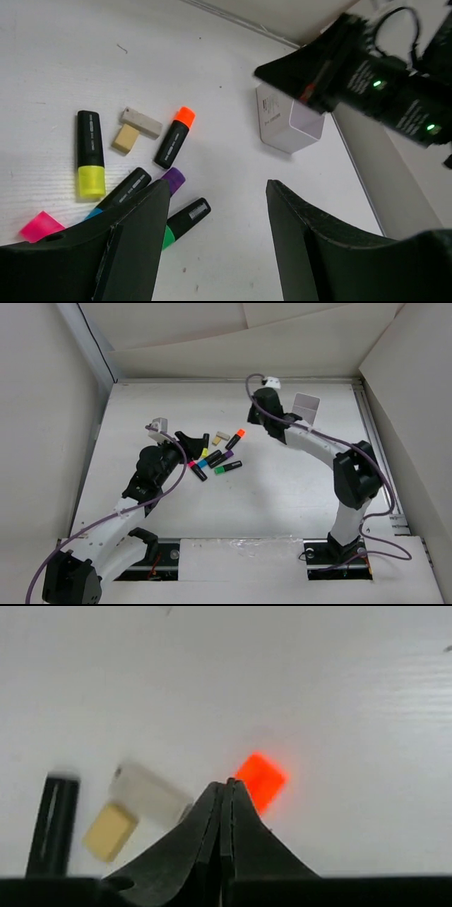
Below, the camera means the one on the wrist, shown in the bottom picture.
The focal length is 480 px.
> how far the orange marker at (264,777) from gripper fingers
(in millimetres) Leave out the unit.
129
